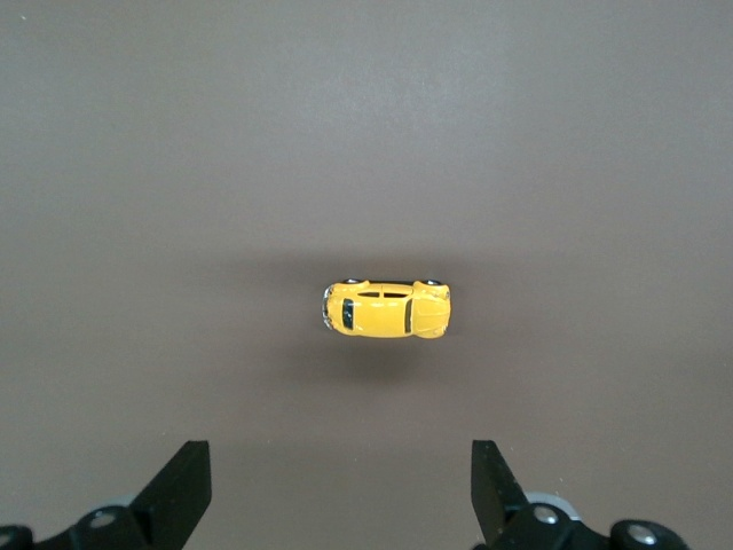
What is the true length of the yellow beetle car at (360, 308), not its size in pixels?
The actual length of the yellow beetle car at (360, 308) is close to 109mm.
